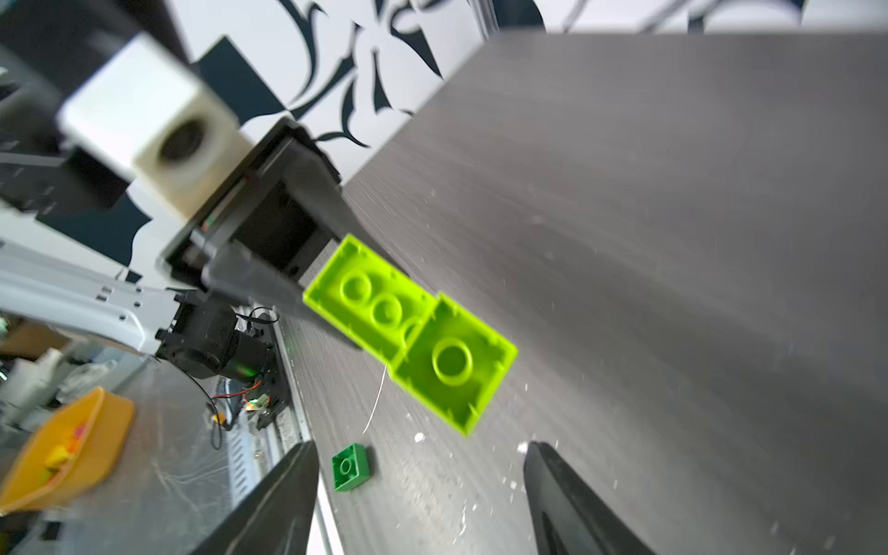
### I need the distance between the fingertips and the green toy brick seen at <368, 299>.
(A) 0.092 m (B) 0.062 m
(B) 0.062 m

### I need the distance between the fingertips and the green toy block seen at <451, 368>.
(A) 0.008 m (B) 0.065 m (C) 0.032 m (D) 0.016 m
(C) 0.032 m

